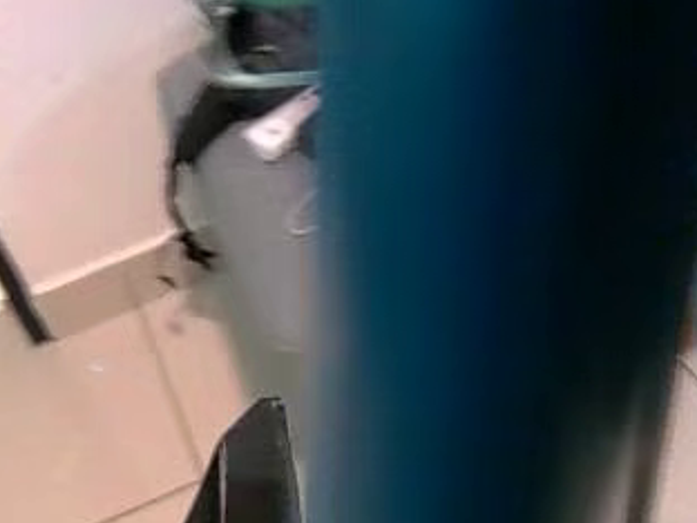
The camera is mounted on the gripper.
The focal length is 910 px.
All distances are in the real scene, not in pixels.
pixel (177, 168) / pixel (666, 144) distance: 99.3 centimetres
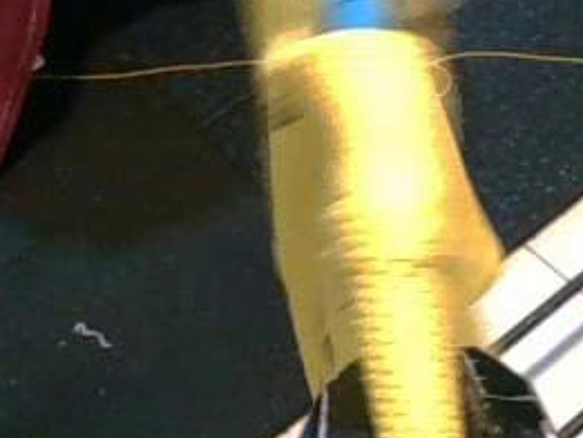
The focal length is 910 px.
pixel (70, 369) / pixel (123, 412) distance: 10.3 centimetres
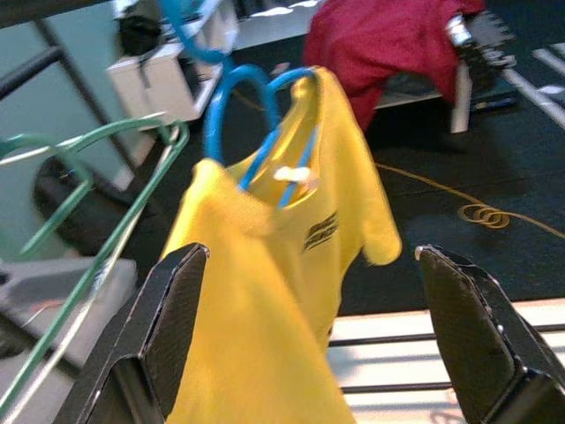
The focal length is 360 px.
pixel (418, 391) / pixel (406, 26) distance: 108.1 centimetres
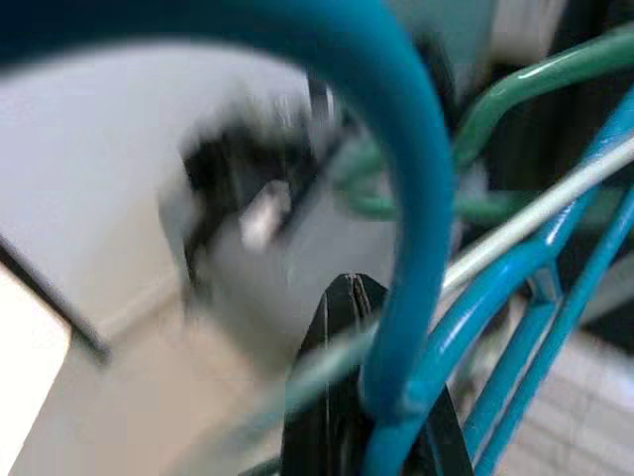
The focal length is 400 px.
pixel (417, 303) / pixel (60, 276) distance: 95.6 centimetres
